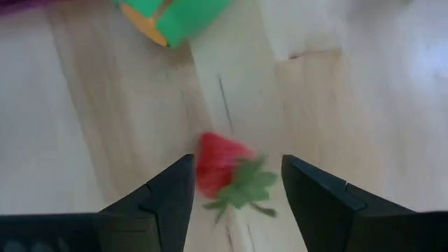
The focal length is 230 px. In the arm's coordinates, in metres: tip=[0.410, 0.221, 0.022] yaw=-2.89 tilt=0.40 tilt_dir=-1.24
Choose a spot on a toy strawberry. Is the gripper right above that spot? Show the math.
Toy strawberry: pixel (218, 170)
Where the gripper would land: (242, 159)
Offset right in the image ≈ -0.014 m
Offset up in the image ≈ -0.006 m
Image right, in the arm's axes = (cos(yaw), sin(yaw)) = (cos(-2.89), sin(-2.89)) = (-0.969, -0.249)
Image up, in the arm's axes = (-sin(yaw), cos(yaw)) = (0.249, -0.969)
Move = offset right * image right + offset up * image up = -0.014 * (-0.969, -0.249) + (-0.006) * (0.249, -0.969) = (0.012, 0.009) m
New position = tip + move = (0.410, 0.221) + (0.012, 0.009) = (0.422, 0.230) m
Distance to move = sqrt(0.012^2 + 0.009^2) = 0.015 m
Lined up (within 0.02 m)? 0.015 < 0.02, so yes
